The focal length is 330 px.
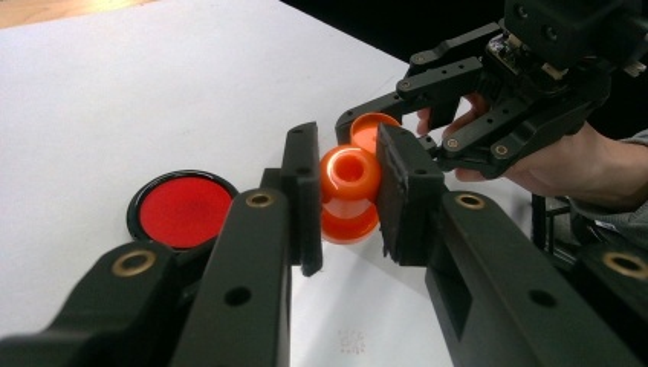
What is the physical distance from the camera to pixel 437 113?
0.688 ft

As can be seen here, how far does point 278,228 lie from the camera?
66 mm

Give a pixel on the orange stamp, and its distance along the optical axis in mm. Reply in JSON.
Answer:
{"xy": [349, 191], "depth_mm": 99}

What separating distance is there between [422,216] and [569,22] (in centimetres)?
12.5

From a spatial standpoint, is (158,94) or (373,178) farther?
(158,94)

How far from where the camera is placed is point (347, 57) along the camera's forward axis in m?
0.44

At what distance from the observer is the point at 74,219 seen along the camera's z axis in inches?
7.74

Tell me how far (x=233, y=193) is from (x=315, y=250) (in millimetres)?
151

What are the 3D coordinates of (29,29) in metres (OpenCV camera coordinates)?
(-0.275, -0.144, 0.308)

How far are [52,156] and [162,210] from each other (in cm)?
9.3

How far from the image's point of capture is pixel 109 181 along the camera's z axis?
0.722 ft

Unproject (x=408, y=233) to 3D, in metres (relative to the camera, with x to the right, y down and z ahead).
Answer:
(0.021, 0.012, 0.084)

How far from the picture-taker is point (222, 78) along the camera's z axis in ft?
1.10

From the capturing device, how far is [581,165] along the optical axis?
0.638ft

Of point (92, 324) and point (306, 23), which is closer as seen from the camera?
point (92, 324)

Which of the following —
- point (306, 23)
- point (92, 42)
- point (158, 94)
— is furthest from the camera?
point (306, 23)

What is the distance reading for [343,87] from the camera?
383mm

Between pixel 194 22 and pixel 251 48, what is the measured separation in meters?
0.08
